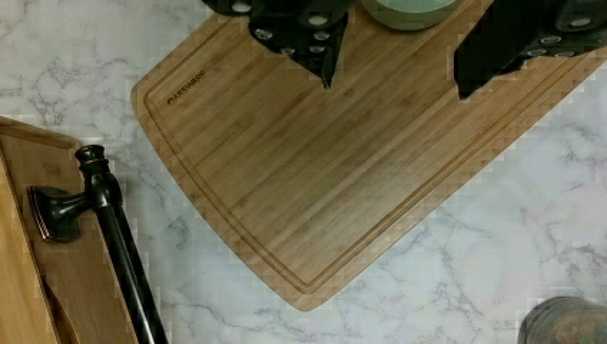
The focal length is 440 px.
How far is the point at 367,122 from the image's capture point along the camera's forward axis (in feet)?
1.44

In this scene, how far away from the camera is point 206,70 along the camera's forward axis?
1.524 feet

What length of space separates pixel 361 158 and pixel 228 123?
0.461 ft

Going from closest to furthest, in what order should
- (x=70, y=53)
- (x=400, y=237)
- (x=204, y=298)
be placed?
(x=400, y=237) → (x=204, y=298) → (x=70, y=53)

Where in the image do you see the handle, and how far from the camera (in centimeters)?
(118, 242), 36.9 centimeters

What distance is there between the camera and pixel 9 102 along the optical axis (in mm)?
492

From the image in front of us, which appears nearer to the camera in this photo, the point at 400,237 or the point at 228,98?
the point at 400,237

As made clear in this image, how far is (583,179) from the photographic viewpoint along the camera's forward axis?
0.42m

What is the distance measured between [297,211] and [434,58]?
8.00 inches

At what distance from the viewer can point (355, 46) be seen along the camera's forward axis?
0.45m

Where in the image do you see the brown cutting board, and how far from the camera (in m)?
(322, 178), 0.435 m

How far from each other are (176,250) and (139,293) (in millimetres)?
94

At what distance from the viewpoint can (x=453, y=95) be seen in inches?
17.04

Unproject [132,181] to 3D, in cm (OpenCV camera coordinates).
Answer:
(-18.8, 1.5, 46.9)

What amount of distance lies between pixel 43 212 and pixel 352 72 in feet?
1.00

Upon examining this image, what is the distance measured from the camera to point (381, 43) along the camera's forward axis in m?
0.45

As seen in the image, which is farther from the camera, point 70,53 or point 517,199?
point 70,53

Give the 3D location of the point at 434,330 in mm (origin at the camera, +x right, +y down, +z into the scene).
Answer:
(119, 156, 424)

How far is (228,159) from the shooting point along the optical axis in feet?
1.47
